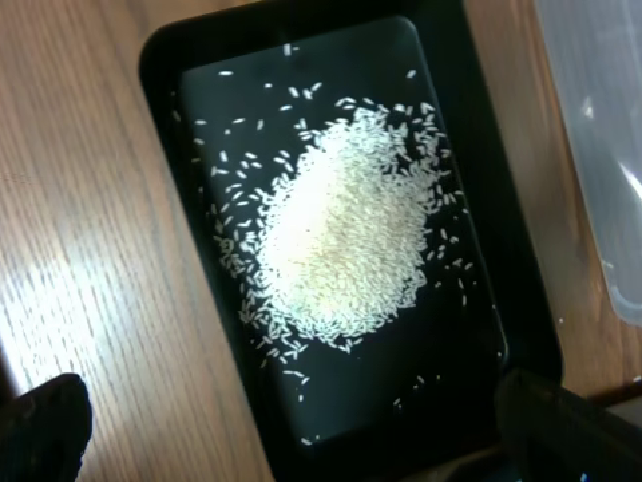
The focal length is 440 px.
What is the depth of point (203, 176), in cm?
26.4
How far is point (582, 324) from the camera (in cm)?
30.8
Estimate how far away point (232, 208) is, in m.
0.27
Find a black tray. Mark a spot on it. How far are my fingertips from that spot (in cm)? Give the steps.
Where the fingertips would meet: pixel (287, 395), depth: about 9.5 cm
Black tray: pixel (452, 343), depth: about 29.1 cm
Forward = object depth - fingertip depth = 29.1 - 9.5 = 19.6 cm
Right of the fingertips: about 10.9 cm
Down from the fingertips: about 3.4 cm
Straight-line distance = sqrt(forward^2 + right^2 + down^2) = sqrt(19.6^2 + 10.9^2 + 3.4^2) = 22.7 cm
